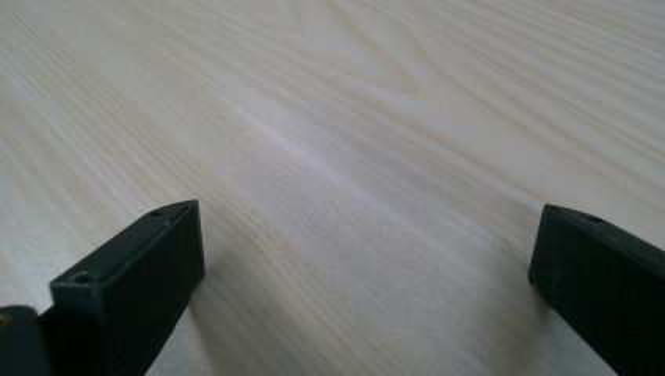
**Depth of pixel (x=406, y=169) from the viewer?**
It's roughly 11.3 cm from the lens.

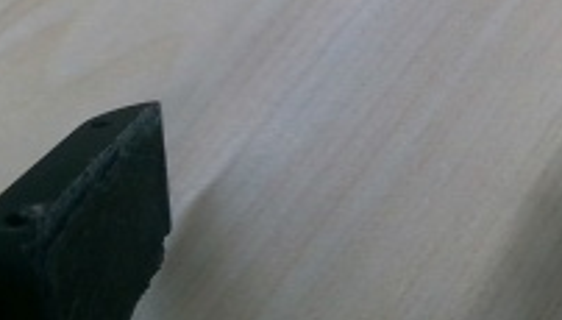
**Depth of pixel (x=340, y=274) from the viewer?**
It's roughly 10.7 cm from the lens.

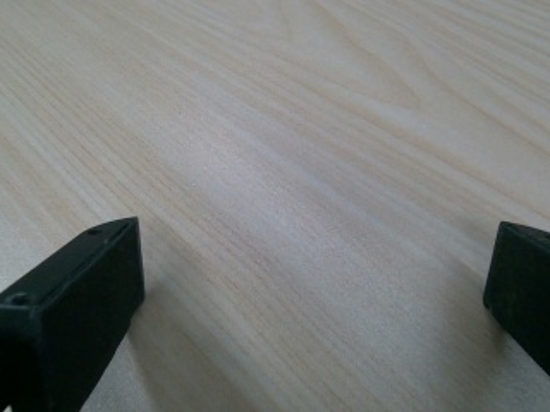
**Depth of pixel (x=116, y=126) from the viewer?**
It's roughly 12.6 cm from the lens.

